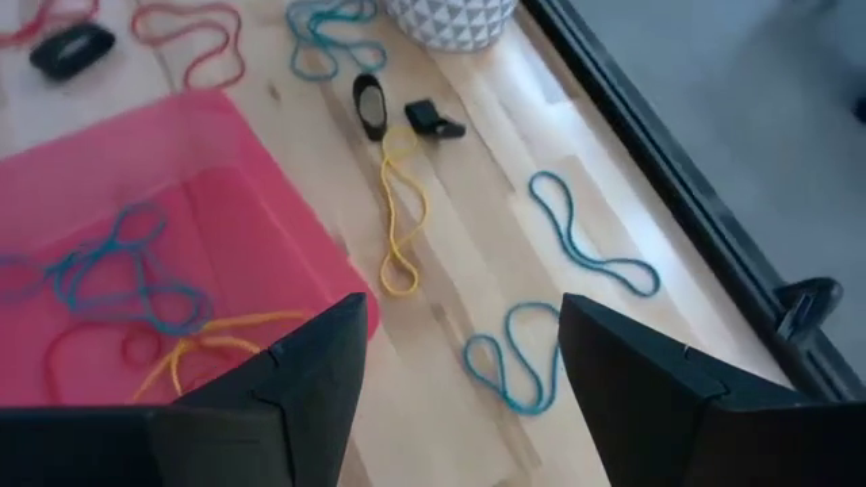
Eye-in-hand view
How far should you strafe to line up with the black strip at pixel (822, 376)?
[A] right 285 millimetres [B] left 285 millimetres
[A] right 285 millimetres
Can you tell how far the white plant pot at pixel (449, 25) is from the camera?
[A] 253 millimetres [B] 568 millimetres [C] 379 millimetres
[C] 379 millimetres
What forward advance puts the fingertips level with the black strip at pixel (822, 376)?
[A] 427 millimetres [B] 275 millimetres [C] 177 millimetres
[C] 177 millimetres
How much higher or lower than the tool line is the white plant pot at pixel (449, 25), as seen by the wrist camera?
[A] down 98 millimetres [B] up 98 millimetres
[B] up 98 millimetres
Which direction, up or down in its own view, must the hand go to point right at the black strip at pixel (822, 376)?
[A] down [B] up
[A] down
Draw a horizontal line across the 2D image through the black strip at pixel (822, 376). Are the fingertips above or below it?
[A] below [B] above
[B] above
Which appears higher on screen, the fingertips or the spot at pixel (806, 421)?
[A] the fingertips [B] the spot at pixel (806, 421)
[A] the fingertips
